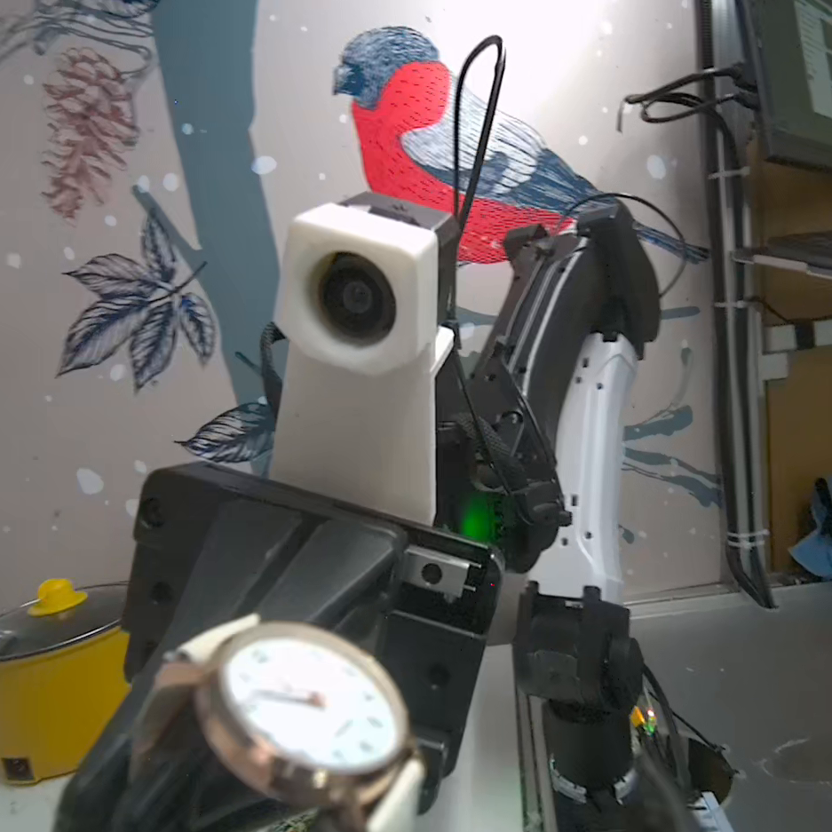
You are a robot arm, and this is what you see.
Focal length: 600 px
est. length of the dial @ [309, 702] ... 0.03 meters
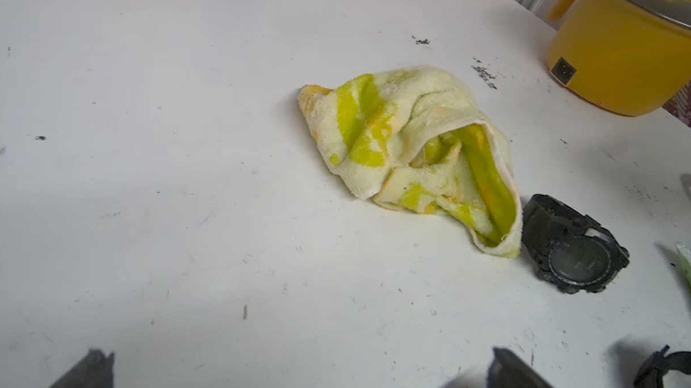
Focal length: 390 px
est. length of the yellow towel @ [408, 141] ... 0.19 meters
